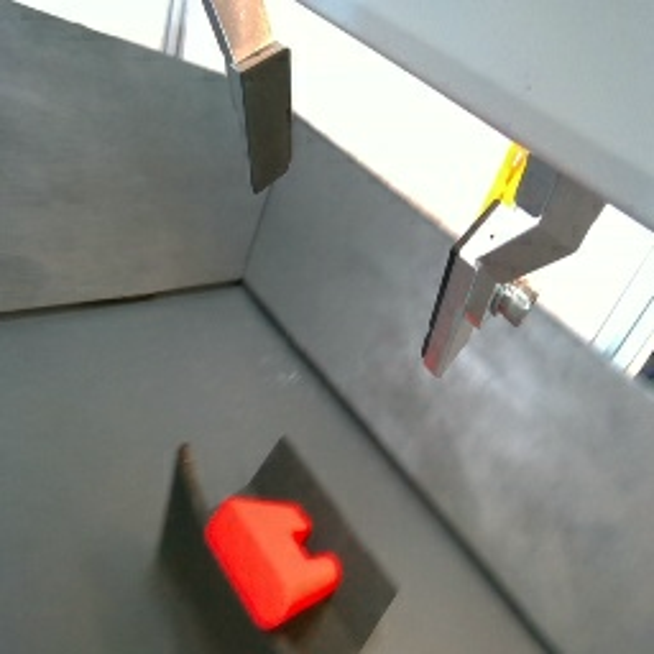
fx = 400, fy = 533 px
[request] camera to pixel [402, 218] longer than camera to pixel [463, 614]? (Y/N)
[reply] Y
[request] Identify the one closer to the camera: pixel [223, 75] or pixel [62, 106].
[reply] Pixel [62, 106]
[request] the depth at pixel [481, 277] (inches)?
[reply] Approximately 4.0 inches
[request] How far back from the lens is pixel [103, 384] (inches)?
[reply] Approximately 13.1 inches
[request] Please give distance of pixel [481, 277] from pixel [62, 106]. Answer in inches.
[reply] Approximately 16.4 inches
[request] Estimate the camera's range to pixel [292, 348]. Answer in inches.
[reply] Approximately 18.7 inches
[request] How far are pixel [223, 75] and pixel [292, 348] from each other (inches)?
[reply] Approximately 11.0 inches
